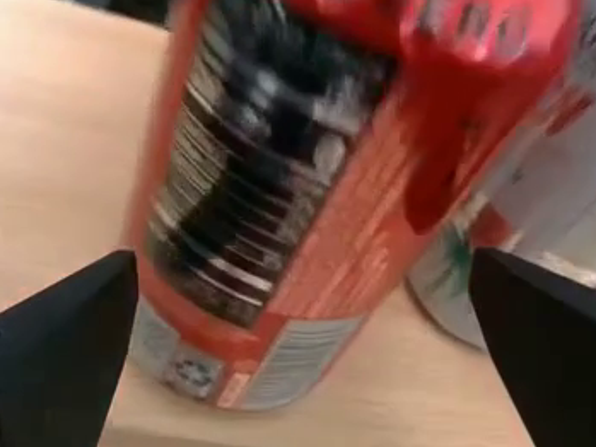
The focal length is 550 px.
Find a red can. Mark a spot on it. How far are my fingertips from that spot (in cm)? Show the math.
Where the fingertips would meet: pixel (313, 266), depth ≈ 10.9 cm
Red can: pixel (374, 36), depth ≈ 7.7 cm
Ahead = object depth − fingertip depth = 7.7 − 10.9 = -3.2 cm
Right of the fingertips ≈ 0.6 cm
Down from the fingertips ≈ -3.8 cm
Distance = √(ahead² + right² + down²) = √((-3.2)² + 0.6² + (-3.8)²) = 5.0 cm
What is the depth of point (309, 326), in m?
0.115
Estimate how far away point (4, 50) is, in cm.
22.3
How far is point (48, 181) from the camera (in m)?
0.179
